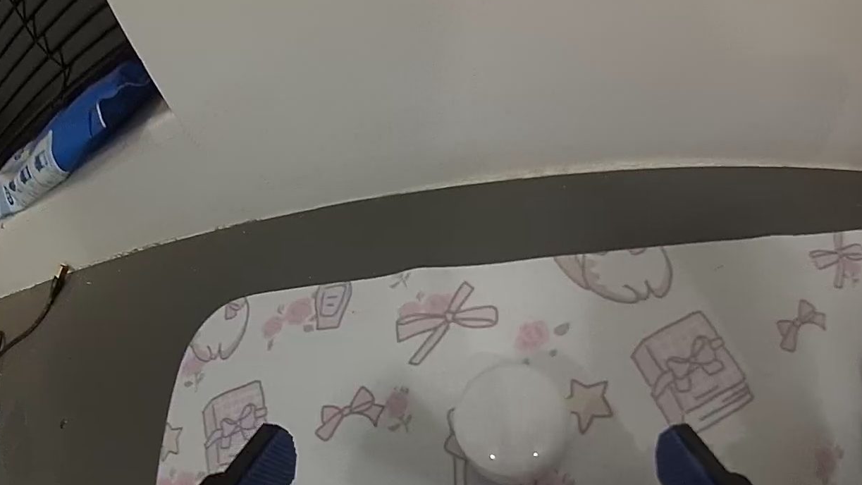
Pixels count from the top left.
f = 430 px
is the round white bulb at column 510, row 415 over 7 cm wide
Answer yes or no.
no
